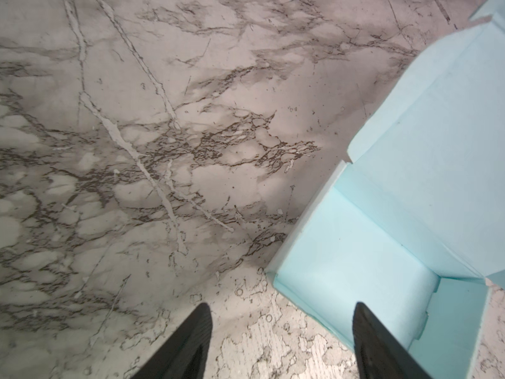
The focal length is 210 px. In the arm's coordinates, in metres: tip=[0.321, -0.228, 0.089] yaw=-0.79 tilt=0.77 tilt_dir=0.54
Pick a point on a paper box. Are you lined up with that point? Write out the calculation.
Paper box: pixel (447, 208)
Going straight down, the gripper lands at: (255, 291)
Gap right in the image: about 0.135 m
Gap up in the image: about 0.056 m
Image right, in the arm's axes = (cos(yaw), sin(yaw)) = (cos(-0.79), sin(-0.79)) = (0.704, -0.710)
Image up, in the arm's axes = (-sin(yaw), cos(yaw)) = (0.710, 0.704)
Move = gap right * image right + gap up * image up = 0.135 * (0.704, -0.710) + 0.056 * (0.710, 0.704) = (0.135, -0.056) m
Goal = tip + move = (0.321, -0.228) + (0.135, -0.056) = (0.456, -0.284) m
Length of the move = sqrt(0.135^2 + (-0.056)^2) = 0.146 m
Lined up (within 0.02 m)? 0.146 >= 0.02, so no
